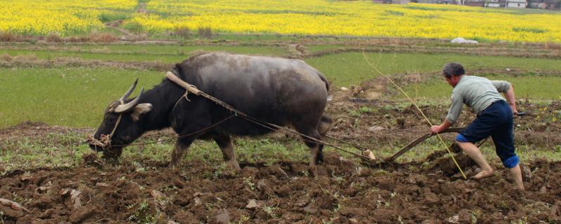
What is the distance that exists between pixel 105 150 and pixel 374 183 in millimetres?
3548

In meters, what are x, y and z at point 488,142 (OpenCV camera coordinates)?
(3.75, 0.55, 9.78)

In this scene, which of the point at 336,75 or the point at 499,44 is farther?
the point at 499,44

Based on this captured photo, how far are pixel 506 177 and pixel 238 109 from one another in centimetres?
342

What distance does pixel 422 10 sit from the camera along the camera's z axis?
62.0m

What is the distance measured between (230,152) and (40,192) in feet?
8.18

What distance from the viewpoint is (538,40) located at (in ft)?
113

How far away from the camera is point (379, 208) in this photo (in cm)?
546

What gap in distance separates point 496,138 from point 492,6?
263 ft

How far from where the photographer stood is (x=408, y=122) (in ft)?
36.7

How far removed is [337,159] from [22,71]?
44.1ft

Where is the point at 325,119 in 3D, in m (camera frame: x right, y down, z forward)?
(0.65, 0.11, 7.78)

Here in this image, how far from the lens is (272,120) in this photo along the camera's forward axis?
7273mm

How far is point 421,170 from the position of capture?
7.09 meters

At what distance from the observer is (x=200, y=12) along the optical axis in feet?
151

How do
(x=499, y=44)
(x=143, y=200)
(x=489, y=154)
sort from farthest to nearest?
(x=499, y=44) → (x=489, y=154) → (x=143, y=200)

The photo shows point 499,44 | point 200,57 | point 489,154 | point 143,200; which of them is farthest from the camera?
point 499,44

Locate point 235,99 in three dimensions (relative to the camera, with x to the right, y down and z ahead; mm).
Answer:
(-580, -169, 7074)

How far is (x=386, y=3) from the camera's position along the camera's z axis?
252ft

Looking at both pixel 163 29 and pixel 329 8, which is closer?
pixel 163 29

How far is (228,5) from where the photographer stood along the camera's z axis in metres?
55.1

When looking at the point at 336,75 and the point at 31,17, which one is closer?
the point at 336,75

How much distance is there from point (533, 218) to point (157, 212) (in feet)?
11.9
